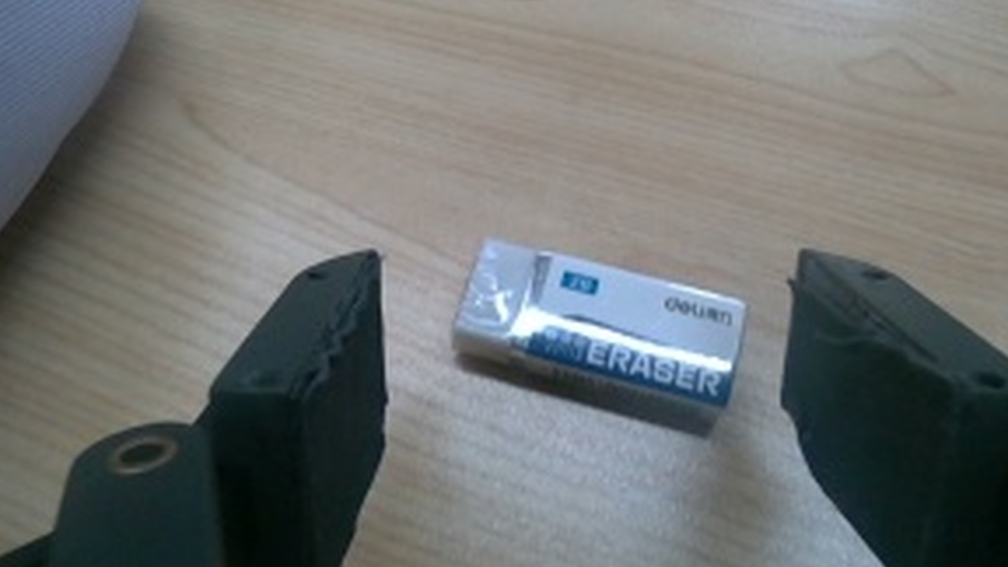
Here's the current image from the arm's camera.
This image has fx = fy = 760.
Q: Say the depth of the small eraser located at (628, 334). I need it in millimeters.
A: Approximately 115 mm
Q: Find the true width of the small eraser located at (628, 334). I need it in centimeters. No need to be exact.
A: Approximately 2 cm
